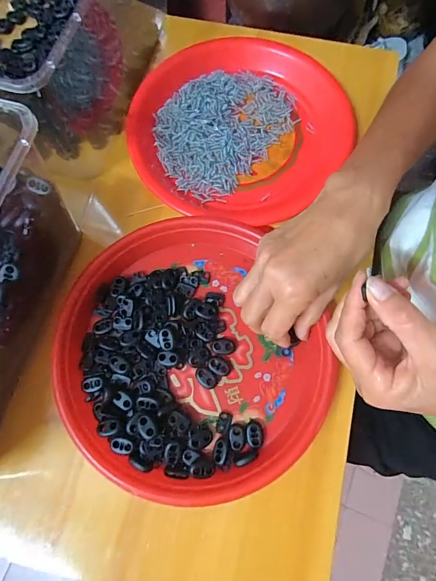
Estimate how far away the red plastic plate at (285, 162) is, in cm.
37.7
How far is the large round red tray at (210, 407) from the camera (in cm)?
31.3
